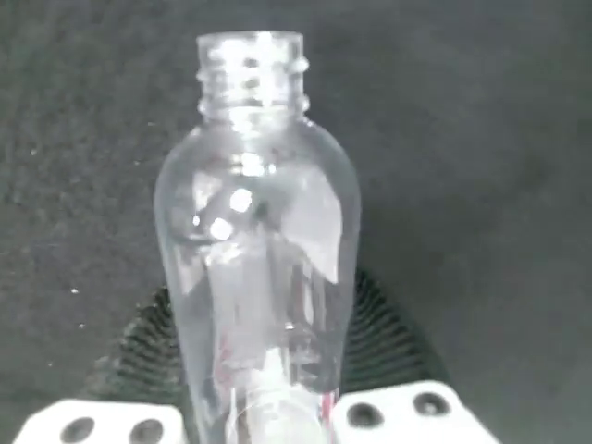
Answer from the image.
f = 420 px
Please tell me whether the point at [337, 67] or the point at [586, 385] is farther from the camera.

The point at [586, 385].

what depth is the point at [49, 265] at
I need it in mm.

Approximately 144 millimetres.

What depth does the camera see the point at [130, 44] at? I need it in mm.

Approximately 121 millimetres.

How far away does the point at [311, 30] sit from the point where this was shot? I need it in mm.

Approximately 123 millimetres.

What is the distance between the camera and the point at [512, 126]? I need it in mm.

Approximately 135 millimetres.

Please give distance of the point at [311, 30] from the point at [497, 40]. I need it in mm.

Approximately 56 millimetres.

